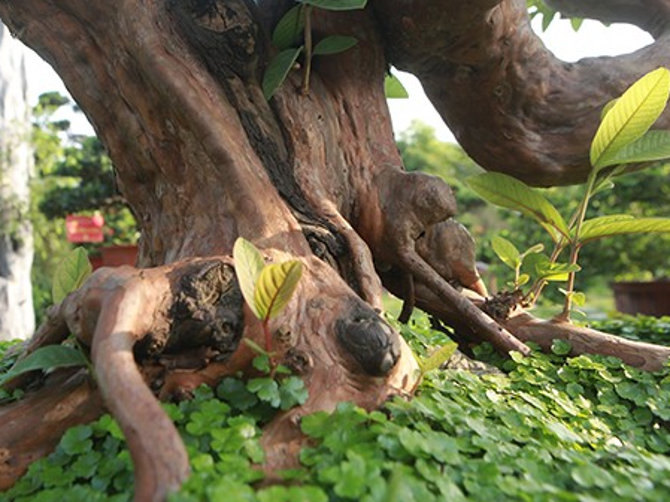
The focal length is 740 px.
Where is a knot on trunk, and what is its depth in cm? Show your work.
Position in the image: (369, 339)
Edge pixels: (346, 314), (391, 369)
Size in the image = √((391 - 346)² + (369 - 314)²) = 71 px
Actual size ≈ 3.7 cm
Depth = focal length · actual size / size in the image = 740 · 3.7 / 71 = 38.6 cm
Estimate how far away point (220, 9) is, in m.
0.522
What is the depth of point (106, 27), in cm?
51.0
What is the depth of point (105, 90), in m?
0.521
